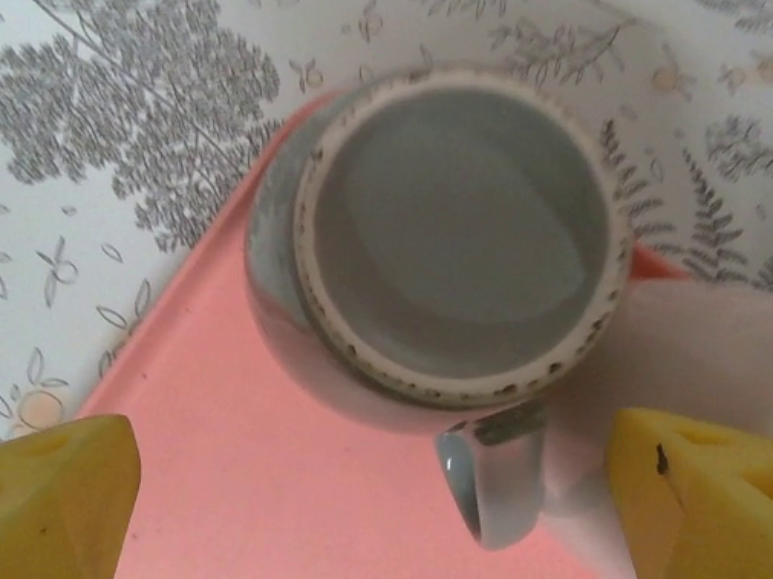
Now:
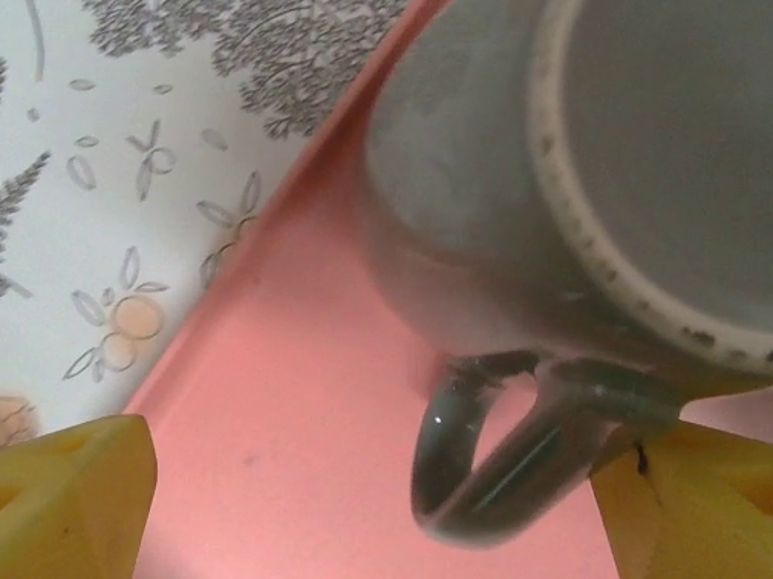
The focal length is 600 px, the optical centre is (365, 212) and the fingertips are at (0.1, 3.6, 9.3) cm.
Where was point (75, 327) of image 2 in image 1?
out of view
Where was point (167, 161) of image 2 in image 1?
[71, 272]
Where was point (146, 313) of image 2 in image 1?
[48, 406]
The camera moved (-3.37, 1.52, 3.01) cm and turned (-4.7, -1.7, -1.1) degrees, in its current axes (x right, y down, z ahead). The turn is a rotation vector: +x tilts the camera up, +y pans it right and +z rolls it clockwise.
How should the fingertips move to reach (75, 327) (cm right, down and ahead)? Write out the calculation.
Same point in image 1: out of view, so can't triangulate
Depth by eye ~ 15.4 cm
Right of the camera = (x - centre x) * depth / focal length = (75 - 365) * 15.4 / 600 = -7.4 cm
Down from the camera = (y - centre y) * depth / focal length = (327 - 212) * 15.4 / 600 = 3.0 cm
Offset = (right, down, depth) - fingertips = (-7.4, 3.0, 15.4) - (0.1, 3.6, 9.3) = (-7.5, -0.6, 6.1) cm
Between the fingers? no
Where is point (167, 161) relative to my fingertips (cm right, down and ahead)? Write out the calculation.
Same point in image 1: (71, 272)
Lens distortion: small
Without the rotation = (71, 272) rotated by (4.7, 1.7, 1.1) degrees = (93, 217)
Disparity in x = 93 - 167 = -74 px
Pixels from centre = 93 - 365 = -272 px
Depth = (focal length * move right - pixels from centre * move ahead) / disparity = (600 * (-3.37) - (-272) * 3.01) / (-74) = (-2022 - (-818.72)) / (-74) = -1203.28 / (-74) = 16.3 cm
Right of the camera = (x - centre x) * depth / focal length = (167 - 365) * 16.3 / 600 = -5.4 cm
Down from the camera = (y - centre y) * depth / focal length = (161 - 212) * 16.3 / 600 = -1.4 cm
Offset = (right, down, depth) - fingertips = (-5.4, -1.4, 16.3) - (0.1, 3.6, 9.3) = (-5.5, -5.0, 7.0) cm
Between the fingers? no
